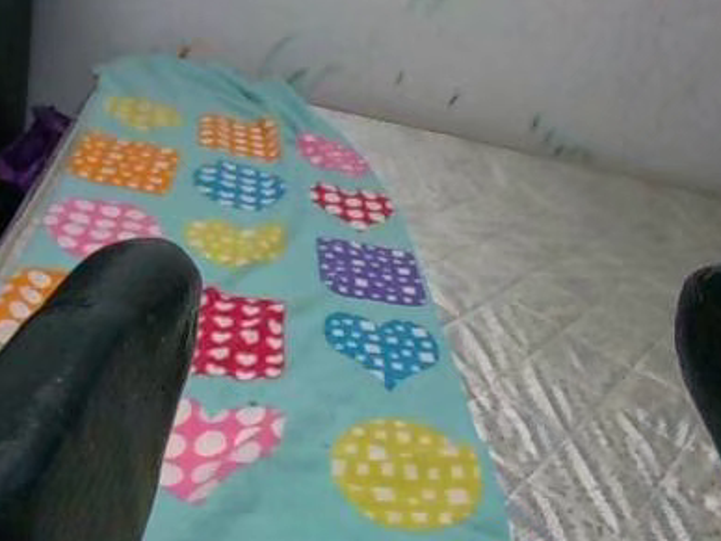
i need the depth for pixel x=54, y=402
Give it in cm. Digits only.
6.6
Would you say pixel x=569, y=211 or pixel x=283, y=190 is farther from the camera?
pixel x=569, y=211
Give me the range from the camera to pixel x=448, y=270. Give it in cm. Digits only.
92.7
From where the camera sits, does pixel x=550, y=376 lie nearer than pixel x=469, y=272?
Yes.
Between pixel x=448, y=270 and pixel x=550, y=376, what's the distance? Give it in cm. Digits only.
20.5
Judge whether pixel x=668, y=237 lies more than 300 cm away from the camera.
No.
